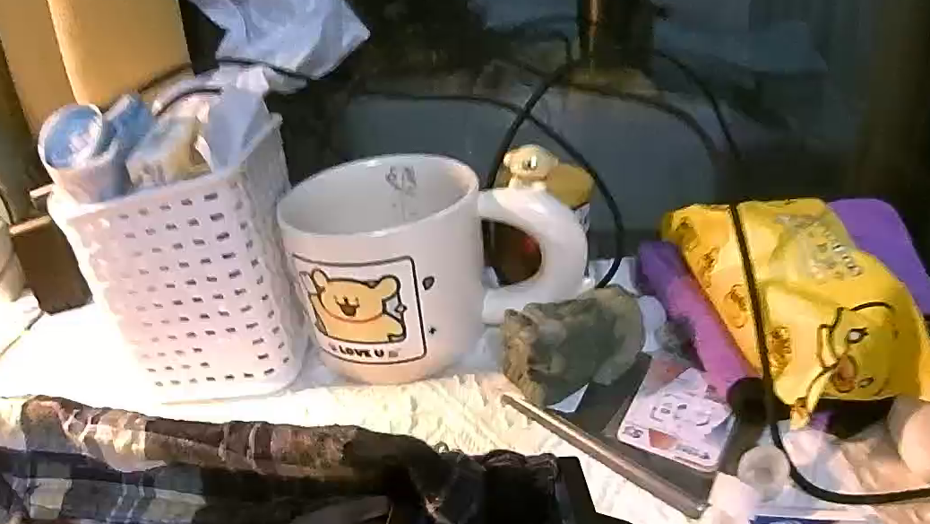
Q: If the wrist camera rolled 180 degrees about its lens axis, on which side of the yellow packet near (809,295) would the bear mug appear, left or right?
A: right
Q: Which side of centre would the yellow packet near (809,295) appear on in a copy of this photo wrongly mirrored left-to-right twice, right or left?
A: right
